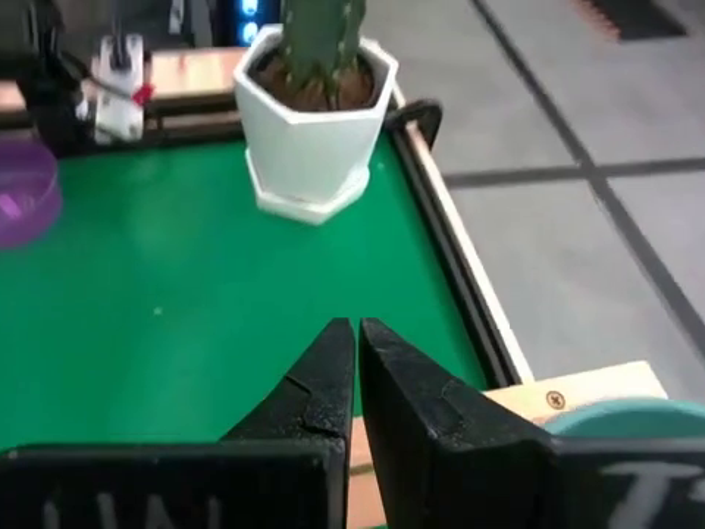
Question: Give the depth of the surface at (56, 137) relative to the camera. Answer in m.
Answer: about 0.49 m

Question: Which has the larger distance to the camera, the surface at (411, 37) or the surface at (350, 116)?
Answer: the surface at (411, 37)

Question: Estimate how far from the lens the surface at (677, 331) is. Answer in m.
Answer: about 1.52 m

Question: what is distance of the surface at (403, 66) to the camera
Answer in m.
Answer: about 2.20 m

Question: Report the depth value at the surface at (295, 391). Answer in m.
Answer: about 0.07 m

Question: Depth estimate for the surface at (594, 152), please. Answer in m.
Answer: about 1.97 m

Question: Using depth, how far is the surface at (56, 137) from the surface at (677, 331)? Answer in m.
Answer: about 1.69 m

